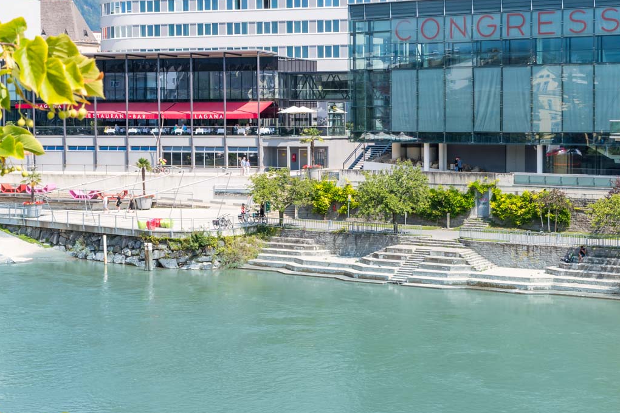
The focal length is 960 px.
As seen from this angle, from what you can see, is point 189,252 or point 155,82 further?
point 155,82

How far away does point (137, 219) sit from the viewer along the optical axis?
154 ft

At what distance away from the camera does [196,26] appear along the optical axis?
75904mm

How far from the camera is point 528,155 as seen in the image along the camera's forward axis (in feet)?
164

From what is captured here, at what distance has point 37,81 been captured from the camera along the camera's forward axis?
10.9 feet

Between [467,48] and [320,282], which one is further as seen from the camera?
[467,48]

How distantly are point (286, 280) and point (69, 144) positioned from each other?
33.0m

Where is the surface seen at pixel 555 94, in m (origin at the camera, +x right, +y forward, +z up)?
(12.29, 47.13, 5.61)

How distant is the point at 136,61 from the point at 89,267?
93.3 feet

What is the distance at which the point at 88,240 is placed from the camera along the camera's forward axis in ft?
158

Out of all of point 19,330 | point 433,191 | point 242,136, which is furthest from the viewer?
point 242,136

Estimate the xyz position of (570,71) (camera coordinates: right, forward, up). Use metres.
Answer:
(12.89, 46.56, 6.70)

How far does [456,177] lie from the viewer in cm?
4465

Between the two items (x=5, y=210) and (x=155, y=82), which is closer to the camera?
(x=5, y=210)

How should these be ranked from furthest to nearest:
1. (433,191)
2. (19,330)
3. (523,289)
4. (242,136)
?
(242,136), (433,191), (523,289), (19,330)

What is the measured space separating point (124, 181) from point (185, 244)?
53.3ft

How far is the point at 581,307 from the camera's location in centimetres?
3401

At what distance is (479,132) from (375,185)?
9513mm

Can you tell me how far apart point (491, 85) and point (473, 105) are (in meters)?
1.44

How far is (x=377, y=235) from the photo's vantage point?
42994 mm

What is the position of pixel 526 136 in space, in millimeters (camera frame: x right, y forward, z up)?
(11023, 48309, 3578)

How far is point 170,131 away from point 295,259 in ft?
87.1

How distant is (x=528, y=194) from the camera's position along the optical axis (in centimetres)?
4215
